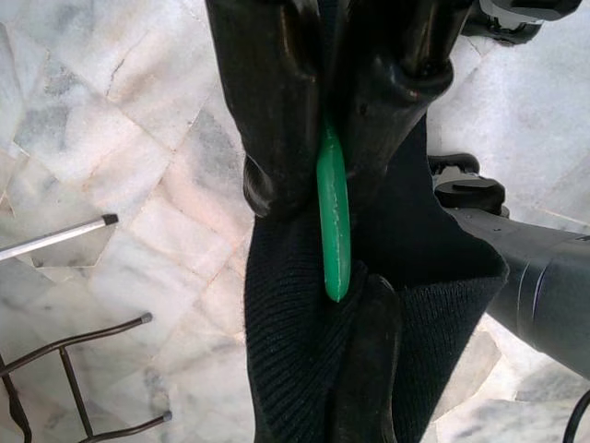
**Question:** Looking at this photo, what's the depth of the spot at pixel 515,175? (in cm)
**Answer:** Approximately 70.1 centimetres.

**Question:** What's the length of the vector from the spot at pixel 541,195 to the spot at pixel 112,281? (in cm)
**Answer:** Best guess: 103.1 centimetres.

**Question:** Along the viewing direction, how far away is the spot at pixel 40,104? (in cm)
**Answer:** 82.5 centimetres from the camera.

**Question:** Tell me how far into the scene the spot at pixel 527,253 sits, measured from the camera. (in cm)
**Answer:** About 27.4 centimetres.

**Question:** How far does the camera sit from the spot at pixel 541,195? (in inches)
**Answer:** It's roughly 27.4 inches from the lens.

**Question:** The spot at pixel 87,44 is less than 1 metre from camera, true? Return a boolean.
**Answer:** True

